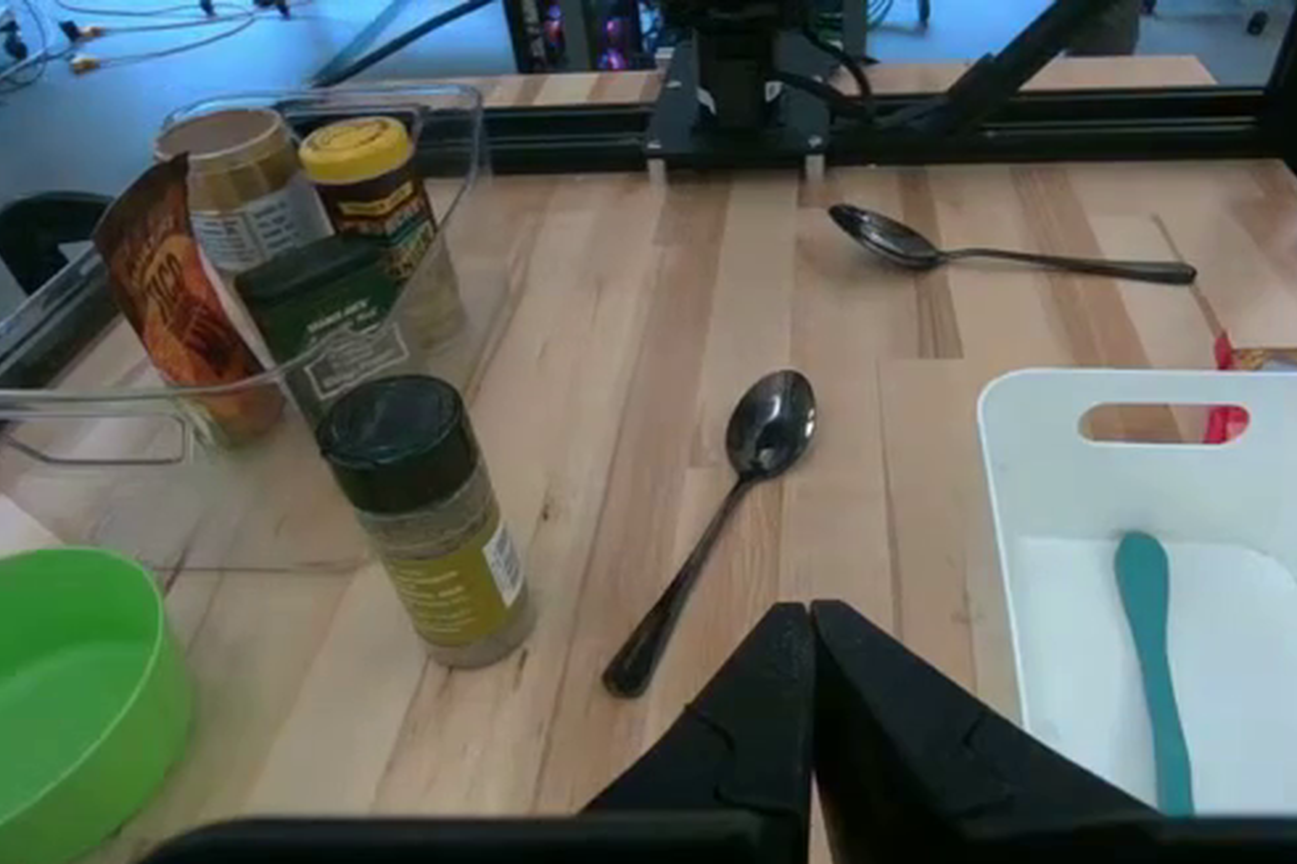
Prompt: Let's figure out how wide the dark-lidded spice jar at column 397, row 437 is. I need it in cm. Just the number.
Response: 3.9

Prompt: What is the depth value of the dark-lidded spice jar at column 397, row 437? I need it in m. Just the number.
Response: 0.252

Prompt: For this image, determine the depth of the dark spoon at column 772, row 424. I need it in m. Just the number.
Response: 0.378

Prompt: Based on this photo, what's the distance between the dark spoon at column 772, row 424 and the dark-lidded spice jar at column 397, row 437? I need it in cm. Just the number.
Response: 17.1

